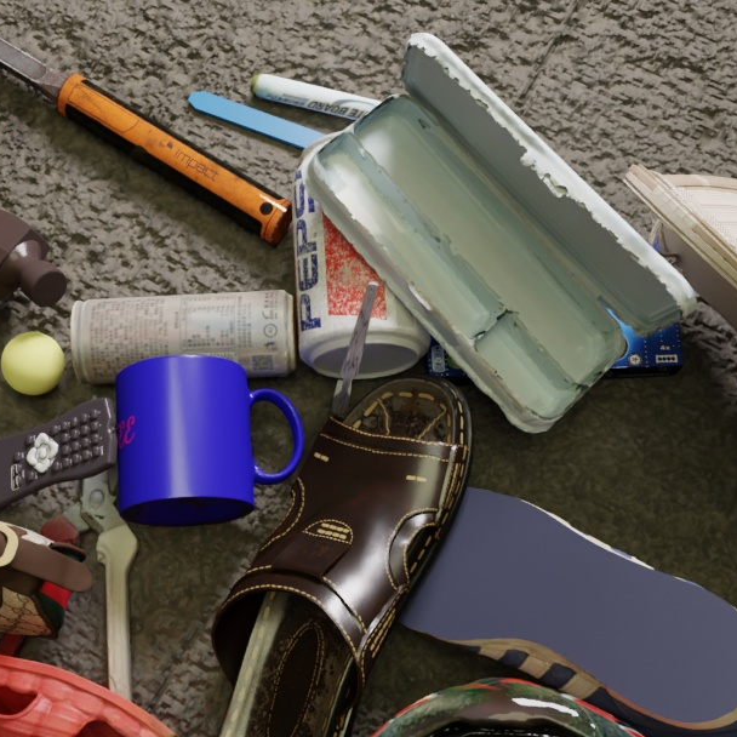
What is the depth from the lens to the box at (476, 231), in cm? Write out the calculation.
Edge pixels: (408, 40), (684, 317)
True size parallel to the image plane ≈ 20.9 cm
Apparent size = √((684 − 408)² + (317 − 40)²) = 391 px
Focal length ≈ 1110 px
Depth = focal length × true size ÷ apparent size = 1110 × 20.9 ÷ 391 = 59.3 cm
